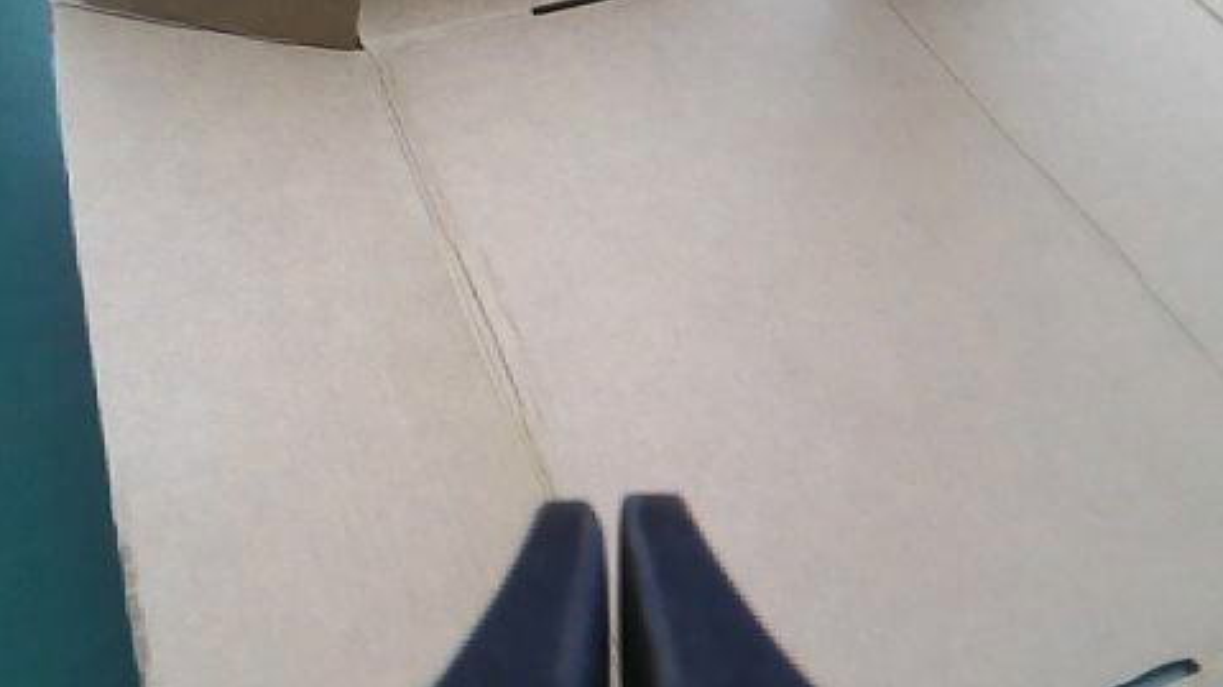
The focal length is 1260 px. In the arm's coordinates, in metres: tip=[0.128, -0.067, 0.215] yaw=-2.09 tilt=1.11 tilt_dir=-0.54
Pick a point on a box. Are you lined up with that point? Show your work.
Box: at (815, 269)
Going straight down, the gripper lands: below the image
Offset right in the image ≈ 0.068 m
Offset up in the image ≈ 0.185 m
Image right, in the arm's axes = (cos(yaw), sin(yaw)) = (cos(-2.09), sin(-2.09)) = (-0.496, -0.868)
Image up, in the arm's axes = (-sin(yaw), cos(yaw)) = (0.868, -0.496)
Move = offset right * image right + offset up * image up = 0.068 * (-0.496, -0.868) + 0.185 * (0.868, -0.496) = (0.127, -0.151) m
New position = tip + move = (0.128, -0.067) + (0.127, -0.151) = (0.255, -0.218) m
Distance to move = sqrt(0.127^2 + (-0.151)^2) = 0.197 m
Lined up (within 0.02 m)? 0.197 >= 0.02, so no
